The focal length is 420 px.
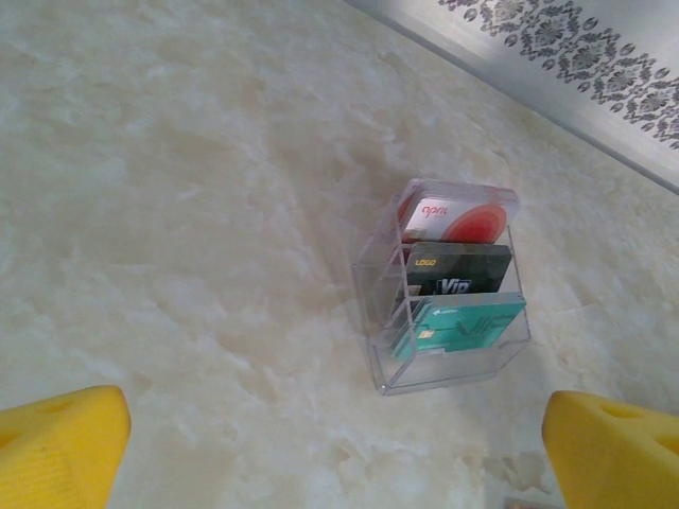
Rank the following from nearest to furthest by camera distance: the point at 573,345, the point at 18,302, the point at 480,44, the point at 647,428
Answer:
the point at 647,428
the point at 18,302
the point at 573,345
the point at 480,44

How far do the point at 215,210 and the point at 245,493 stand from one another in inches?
6.78

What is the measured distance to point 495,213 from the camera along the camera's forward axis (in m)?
0.28

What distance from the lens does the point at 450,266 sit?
0.897 ft

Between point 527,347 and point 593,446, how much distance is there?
299 millimetres

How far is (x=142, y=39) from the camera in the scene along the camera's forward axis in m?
0.32

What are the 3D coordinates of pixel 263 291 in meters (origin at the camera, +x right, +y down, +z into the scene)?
(-0.045, 0.022, 0.272)

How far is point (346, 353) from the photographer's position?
27.8cm

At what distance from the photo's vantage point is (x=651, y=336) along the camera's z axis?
432mm

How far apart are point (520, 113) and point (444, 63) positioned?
0.381ft

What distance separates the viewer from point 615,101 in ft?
1.75

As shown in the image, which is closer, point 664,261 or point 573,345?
point 573,345

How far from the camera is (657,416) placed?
0.252 ft

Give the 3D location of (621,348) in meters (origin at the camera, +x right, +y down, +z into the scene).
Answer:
(0.281, 0.088, 0.402)

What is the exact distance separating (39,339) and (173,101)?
0.19 metres

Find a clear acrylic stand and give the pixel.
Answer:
[451,286]

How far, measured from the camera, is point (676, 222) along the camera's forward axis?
568 mm

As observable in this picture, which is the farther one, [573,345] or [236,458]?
[573,345]
